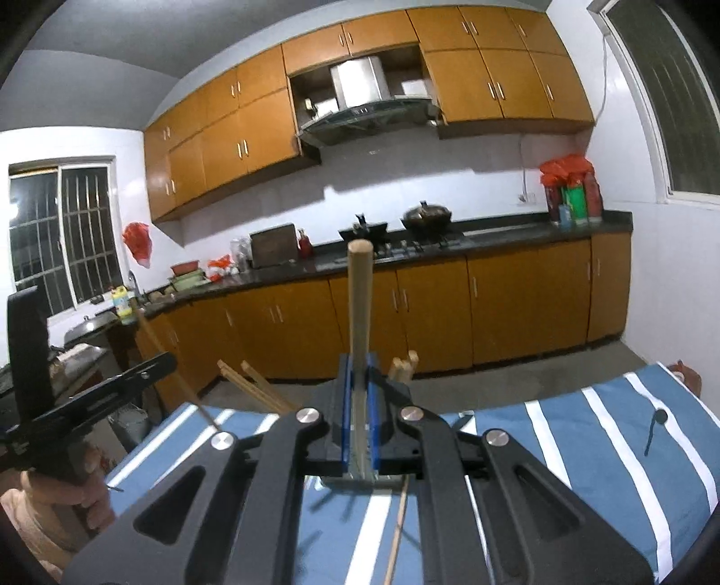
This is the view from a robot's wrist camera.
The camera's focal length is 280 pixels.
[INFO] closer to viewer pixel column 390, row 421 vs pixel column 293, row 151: pixel column 390, row 421
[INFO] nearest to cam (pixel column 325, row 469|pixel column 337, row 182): pixel column 325, row 469
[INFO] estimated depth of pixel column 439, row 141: 5.3 feet
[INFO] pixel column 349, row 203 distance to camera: 6.1 feet
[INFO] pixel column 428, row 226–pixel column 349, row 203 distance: 2.2 feet
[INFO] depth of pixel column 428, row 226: 4.8 feet
